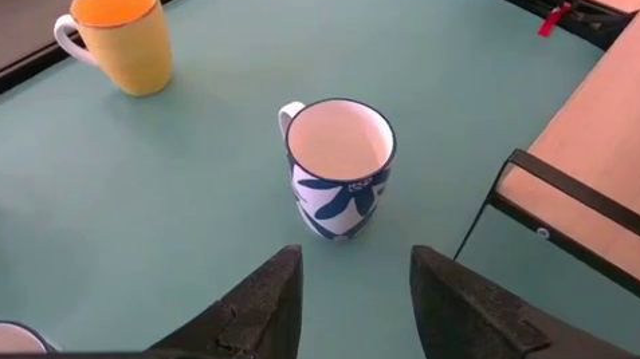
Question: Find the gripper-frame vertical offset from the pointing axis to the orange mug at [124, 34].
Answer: Up 53 mm.

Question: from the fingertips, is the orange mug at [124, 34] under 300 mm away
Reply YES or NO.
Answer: NO.

